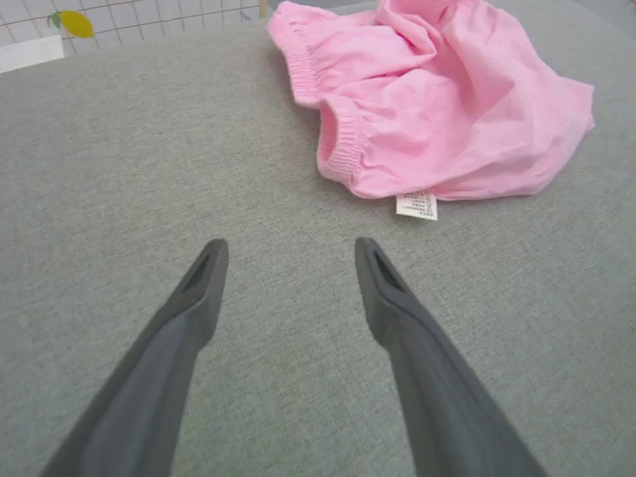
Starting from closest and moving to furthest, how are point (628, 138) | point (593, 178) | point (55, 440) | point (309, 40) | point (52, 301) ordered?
point (55, 440), point (52, 301), point (309, 40), point (593, 178), point (628, 138)

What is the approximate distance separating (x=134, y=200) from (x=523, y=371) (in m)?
0.242

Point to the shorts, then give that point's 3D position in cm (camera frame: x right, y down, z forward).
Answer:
(418, 105), at (7.0, -9.4, 23.2)

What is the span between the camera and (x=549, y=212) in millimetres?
242

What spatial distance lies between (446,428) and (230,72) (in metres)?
0.282

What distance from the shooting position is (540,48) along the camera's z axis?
0.369 metres

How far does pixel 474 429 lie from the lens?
56 mm

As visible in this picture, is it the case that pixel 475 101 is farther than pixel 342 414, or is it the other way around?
pixel 475 101

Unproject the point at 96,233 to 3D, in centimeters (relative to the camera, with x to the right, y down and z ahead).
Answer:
(-12.5, -0.3, 16.8)

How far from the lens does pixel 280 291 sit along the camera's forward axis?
17.4 cm

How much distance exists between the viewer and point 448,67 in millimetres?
266

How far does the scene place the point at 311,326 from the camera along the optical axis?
170 millimetres

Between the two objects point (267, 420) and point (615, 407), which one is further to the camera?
point (615, 407)

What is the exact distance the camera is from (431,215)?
20.5cm

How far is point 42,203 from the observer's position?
0.171 metres

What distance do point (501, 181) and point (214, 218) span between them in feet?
0.600

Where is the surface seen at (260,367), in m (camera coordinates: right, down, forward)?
(-0.028, 0.062, 0.156)

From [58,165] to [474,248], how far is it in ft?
0.885
